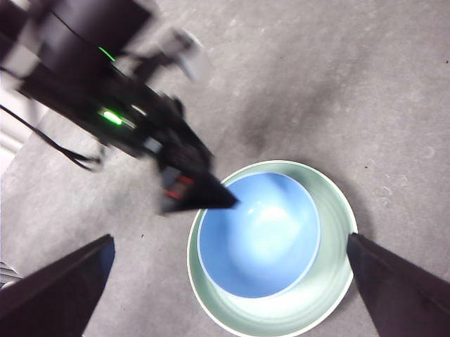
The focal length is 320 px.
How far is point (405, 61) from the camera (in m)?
0.410
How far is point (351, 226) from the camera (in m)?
0.335
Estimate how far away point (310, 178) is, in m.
0.383
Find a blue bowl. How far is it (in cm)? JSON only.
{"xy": [258, 246], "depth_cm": 38.1}
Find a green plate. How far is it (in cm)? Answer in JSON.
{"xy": [288, 314], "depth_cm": 33.3}
